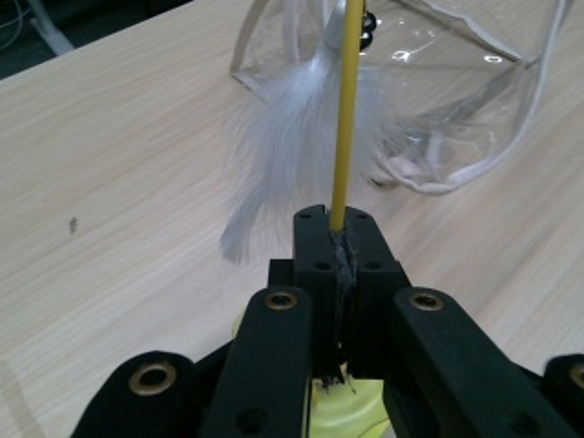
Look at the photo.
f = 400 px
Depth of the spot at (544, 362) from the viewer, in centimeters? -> 25.4
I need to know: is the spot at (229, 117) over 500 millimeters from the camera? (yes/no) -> no
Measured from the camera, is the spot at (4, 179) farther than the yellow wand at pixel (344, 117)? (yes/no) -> yes
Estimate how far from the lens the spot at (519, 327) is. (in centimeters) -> 26.6
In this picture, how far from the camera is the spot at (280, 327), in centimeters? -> 6.6
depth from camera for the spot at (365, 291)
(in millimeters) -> 82
